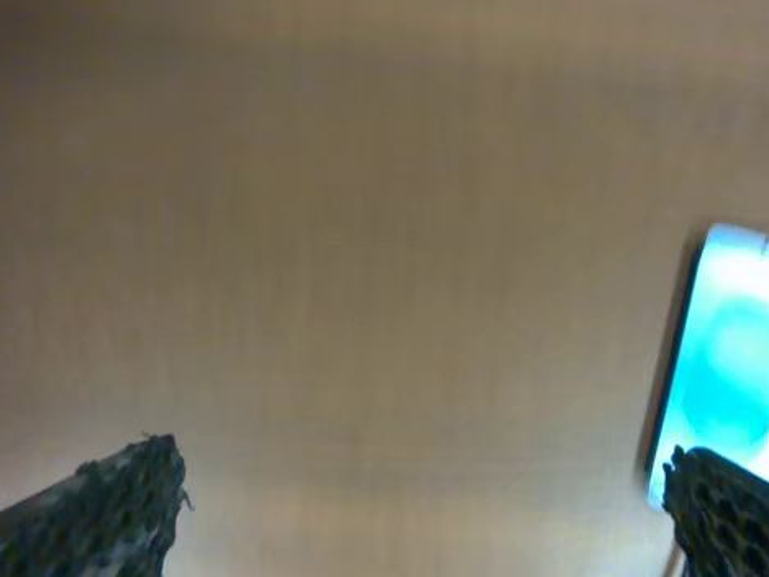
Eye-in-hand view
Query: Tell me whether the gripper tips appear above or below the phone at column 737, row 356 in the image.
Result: Below.
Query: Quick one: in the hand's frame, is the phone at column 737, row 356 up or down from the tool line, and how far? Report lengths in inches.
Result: Down: 4.2 in.
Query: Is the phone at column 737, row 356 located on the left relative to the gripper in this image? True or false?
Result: False.
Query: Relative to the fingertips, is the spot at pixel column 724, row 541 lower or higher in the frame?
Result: Lower.
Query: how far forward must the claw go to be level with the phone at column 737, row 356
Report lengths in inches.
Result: About 7.7 in.
